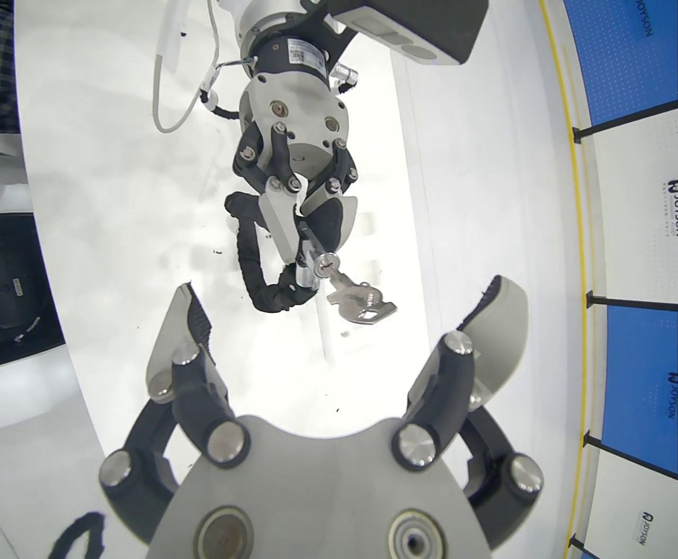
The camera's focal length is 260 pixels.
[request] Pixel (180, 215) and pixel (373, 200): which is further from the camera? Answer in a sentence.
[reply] Pixel (373, 200) sits farther back.
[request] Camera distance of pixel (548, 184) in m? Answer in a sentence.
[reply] That's 1.872 m.
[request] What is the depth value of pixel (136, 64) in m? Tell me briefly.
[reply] Somewhere near 0.324 m.
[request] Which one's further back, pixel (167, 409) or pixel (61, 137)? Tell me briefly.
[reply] Pixel (61, 137), I'd say.
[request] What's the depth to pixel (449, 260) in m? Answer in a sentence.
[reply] Pixel (449, 260) sits about 1.421 m away.
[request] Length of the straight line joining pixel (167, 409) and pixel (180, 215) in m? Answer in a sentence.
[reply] They're about 0.352 m apart.
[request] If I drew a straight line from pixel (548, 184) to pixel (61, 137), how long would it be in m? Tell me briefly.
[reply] Approximately 2.646 m.
